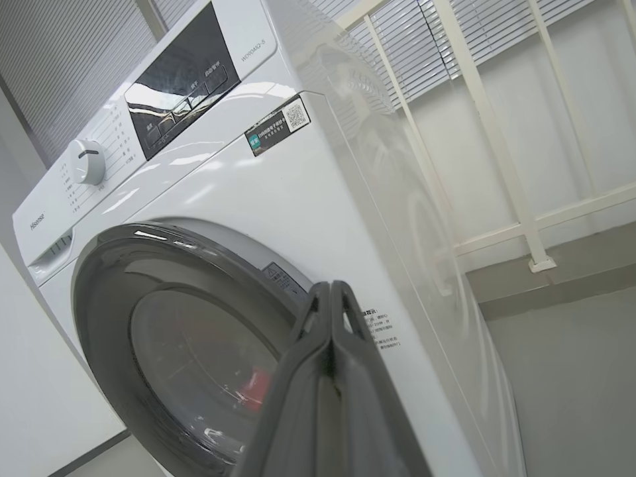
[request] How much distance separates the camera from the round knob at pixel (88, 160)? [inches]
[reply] Estimated at 14.5 inches.
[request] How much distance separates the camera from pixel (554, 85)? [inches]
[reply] Estimated at 38.5 inches.
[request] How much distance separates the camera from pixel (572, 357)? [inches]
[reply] Estimated at 28.3 inches.
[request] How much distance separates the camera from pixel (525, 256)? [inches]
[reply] Estimated at 44.2 inches.
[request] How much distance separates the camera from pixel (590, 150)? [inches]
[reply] Estimated at 38.5 inches.
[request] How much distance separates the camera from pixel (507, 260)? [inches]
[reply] Estimated at 45.9 inches.
